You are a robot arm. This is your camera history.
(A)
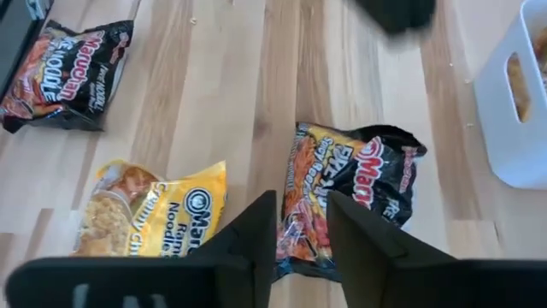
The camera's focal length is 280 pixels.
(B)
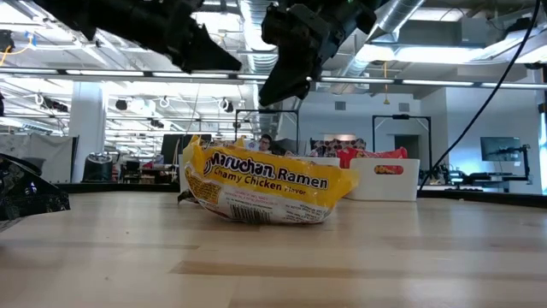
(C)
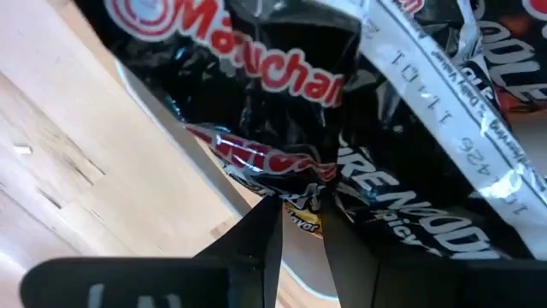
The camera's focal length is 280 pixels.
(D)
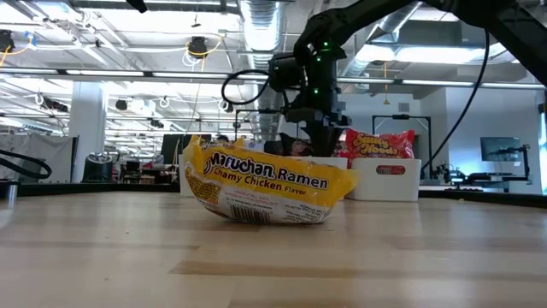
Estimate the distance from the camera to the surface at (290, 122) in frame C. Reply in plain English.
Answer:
That's 6.2 cm.
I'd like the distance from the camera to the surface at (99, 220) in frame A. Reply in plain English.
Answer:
The surface at (99, 220) in frame A sits about 22.3 cm away.
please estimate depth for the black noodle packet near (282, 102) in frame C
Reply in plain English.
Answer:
That's 6.0 cm.
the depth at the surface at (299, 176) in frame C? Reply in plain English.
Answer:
Maybe 8.0 cm.
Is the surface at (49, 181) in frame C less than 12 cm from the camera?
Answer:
No.
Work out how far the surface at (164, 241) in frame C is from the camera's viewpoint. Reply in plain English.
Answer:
Maybe 18.3 cm.
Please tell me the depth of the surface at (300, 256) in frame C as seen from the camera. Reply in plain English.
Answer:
Close to 19.9 cm.
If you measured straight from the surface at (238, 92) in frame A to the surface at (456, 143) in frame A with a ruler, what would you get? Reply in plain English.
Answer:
I get 22.4 cm.
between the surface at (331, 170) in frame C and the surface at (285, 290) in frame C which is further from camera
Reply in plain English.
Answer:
I think the surface at (285, 290) in frame C.
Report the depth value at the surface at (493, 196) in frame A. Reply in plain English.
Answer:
I'd say 23.4 cm.
